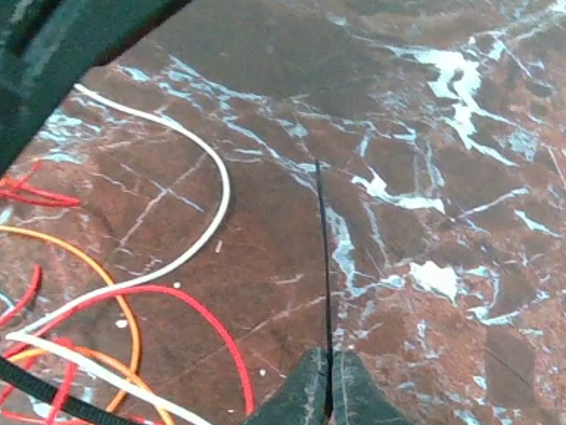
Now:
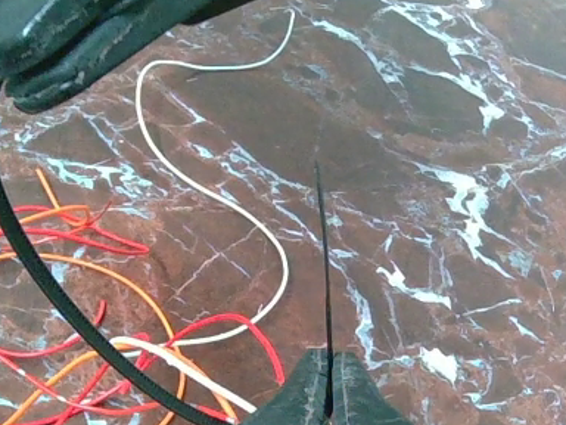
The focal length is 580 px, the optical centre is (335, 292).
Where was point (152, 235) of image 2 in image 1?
[87, 181]
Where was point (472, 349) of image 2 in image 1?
[473, 255]
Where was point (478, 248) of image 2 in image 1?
[471, 136]
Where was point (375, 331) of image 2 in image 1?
[355, 252]
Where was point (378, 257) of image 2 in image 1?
[352, 165]
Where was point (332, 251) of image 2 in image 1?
[297, 166]
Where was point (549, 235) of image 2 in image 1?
[555, 107]
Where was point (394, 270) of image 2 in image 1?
[373, 178]
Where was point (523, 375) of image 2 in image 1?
[536, 277]
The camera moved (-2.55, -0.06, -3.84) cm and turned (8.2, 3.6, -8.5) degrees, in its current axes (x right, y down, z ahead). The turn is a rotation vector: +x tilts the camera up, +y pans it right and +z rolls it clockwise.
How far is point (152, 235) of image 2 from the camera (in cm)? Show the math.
In image 1: (87, 181)
Lens distortion: small
With the camera's turn undone = (87, 181) rotated by (-8.2, -3.6, 8.5) degrees = (62, 225)
Disparity in x = 62 - 152 = -90 px
Pixels from centre = 62 - 335 = -273 px
Depth = (focal length · move right - pixels from centre · move ahead) / disparity = (580 · (-2.55) - (-273) · (-3.84)) / (-90) = (-1479 - 1048.32) / (-90) = -2527.32 / (-90) = 28.1 cm
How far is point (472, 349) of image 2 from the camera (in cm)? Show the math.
In image 1: (473, 255)
Lens distortion: small
With the camera's turn undone = (473, 255) rotated by (-8.2, -3.6, 8.5) degrees = (433, 356)
Disparity in x = 433 - 472 = -39 px
Pixels from centre = 433 - 335 = 98 px
Depth = (focal length · move right - pixels from centre · move ahead) / disparity = (580 · (-2.55) - 98 · (-3.84)) / (-39) = (-1479 - (-376.32)) / (-39) = -1102.68 / (-39) = 28.3 cm
